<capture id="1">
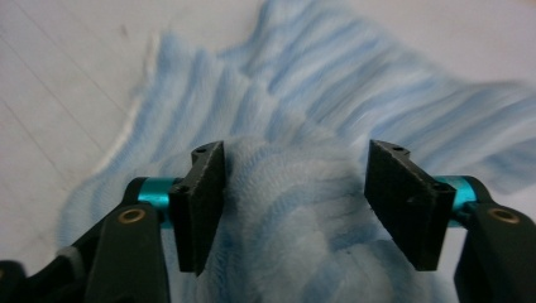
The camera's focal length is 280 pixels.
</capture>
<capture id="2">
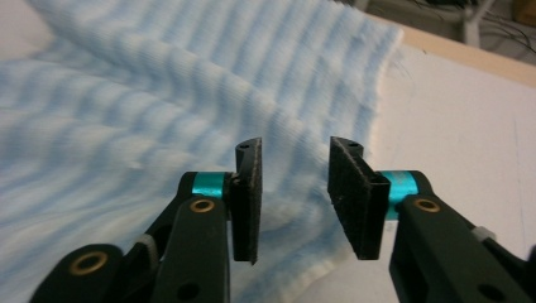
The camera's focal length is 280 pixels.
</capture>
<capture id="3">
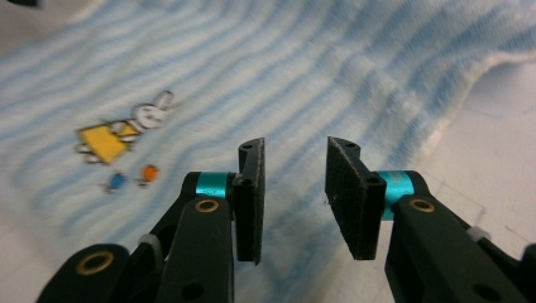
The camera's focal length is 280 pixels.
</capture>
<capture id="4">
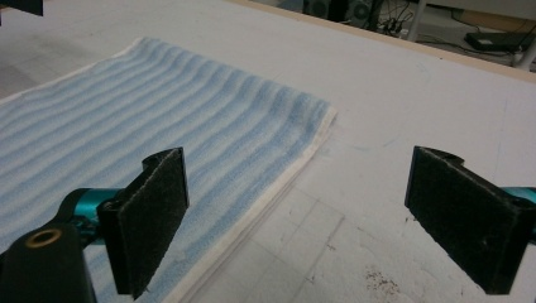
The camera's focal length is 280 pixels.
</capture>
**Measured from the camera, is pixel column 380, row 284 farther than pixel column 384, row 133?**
No

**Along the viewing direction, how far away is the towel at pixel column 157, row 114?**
Approximately 24.7 cm

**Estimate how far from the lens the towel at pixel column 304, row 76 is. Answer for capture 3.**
Approximately 17.9 cm

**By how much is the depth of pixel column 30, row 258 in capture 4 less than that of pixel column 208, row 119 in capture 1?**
11.5 cm

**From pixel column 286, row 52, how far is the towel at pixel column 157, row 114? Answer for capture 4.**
Approximately 17.2 cm

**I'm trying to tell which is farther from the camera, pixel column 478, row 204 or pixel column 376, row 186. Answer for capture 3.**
Pixel column 478, row 204

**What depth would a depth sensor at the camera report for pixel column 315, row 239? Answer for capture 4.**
Approximately 16.5 cm

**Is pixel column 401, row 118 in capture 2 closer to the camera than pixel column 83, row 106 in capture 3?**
No

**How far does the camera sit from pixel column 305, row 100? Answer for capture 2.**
Approximately 18.7 cm

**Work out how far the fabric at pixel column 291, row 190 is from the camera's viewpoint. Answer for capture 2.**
Approximately 12.6 cm

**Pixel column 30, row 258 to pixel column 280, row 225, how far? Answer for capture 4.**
Approximately 13.4 cm

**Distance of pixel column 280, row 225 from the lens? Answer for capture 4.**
Approximately 17.2 cm

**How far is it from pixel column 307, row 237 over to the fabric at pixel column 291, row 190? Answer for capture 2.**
Approximately 2.2 cm

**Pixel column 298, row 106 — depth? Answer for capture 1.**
Approximately 17.1 cm

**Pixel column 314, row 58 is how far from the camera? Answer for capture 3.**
Approximately 19.0 cm

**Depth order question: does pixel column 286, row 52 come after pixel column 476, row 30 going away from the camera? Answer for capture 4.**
No

